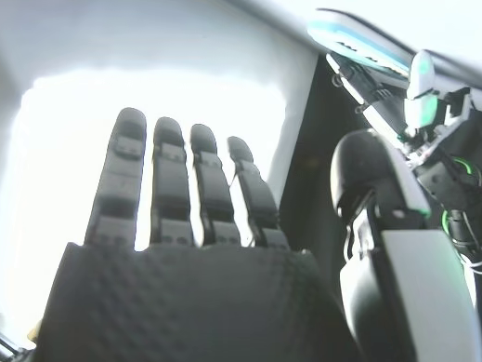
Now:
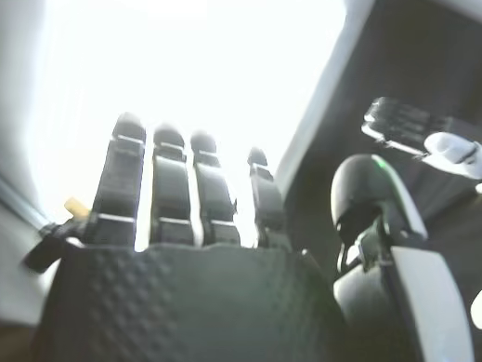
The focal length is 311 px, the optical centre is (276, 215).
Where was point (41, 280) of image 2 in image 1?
out of view
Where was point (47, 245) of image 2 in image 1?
out of view
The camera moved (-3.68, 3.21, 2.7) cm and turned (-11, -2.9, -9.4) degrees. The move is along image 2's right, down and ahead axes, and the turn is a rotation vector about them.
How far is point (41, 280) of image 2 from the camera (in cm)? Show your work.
In image 1: out of view, so can't triangulate
Depth by eye ≈ 43.1 cm
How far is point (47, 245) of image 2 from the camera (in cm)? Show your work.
In image 1: out of view, so can't triangulate
Depth by eye ≈ 33.6 cm
